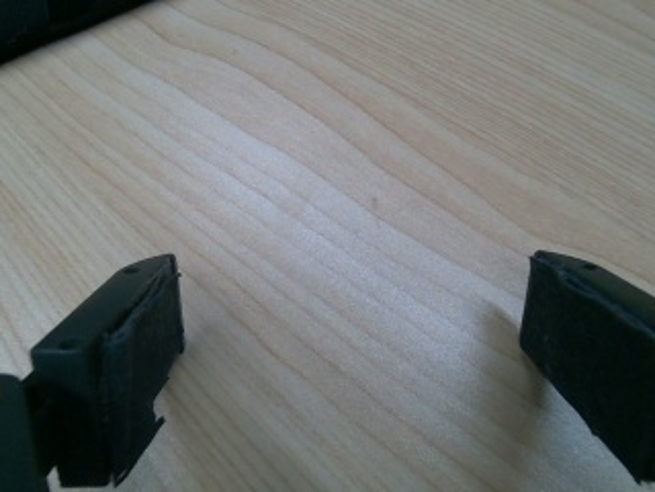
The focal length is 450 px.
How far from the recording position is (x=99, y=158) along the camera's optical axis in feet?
0.42

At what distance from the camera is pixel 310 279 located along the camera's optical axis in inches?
4.35

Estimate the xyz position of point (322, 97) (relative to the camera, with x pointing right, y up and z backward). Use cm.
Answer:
(-0.2, 4.7, -14.1)

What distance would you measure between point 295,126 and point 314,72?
0.080 feet

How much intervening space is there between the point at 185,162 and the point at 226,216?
0.02m

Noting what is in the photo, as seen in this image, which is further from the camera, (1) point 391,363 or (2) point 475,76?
(2) point 475,76

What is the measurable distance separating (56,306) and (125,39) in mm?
99

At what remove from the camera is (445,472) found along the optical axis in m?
0.09

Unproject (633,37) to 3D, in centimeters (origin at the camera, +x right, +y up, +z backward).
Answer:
(10.8, 7.3, -15.9)

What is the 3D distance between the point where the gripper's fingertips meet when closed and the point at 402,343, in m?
0.02

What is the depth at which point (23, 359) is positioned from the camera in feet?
0.32

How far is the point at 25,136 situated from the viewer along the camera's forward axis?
0.427 ft

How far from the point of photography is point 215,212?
0.12 m

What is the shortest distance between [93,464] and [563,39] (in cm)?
18.2

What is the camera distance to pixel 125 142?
130mm

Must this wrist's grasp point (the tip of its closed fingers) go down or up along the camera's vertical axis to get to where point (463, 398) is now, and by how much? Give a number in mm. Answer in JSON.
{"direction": "down", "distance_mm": 27}

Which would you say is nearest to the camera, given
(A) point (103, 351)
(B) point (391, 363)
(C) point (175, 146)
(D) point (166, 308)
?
(A) point (103, 351)

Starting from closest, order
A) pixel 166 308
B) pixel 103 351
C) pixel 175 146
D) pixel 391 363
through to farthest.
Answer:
1. pixel 103 351
2. pixel 166 308
3. pixel 391 363
4. pixel 175 146

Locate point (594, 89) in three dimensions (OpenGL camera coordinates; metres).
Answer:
(0.086, 0.051, -0.146)

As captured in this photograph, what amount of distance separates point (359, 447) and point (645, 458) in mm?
50

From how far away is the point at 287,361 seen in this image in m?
0.10

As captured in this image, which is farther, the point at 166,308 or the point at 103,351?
the point at 166,308

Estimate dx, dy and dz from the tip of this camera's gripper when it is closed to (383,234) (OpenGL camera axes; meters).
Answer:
(0.010, 0.009, -0.005)

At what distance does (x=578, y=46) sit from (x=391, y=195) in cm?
9.5

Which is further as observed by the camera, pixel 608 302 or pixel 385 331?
pixel 385 331

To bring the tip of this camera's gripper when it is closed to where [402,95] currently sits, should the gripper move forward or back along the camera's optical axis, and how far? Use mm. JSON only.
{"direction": "forward", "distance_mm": 30}

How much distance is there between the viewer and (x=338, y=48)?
15.3cm
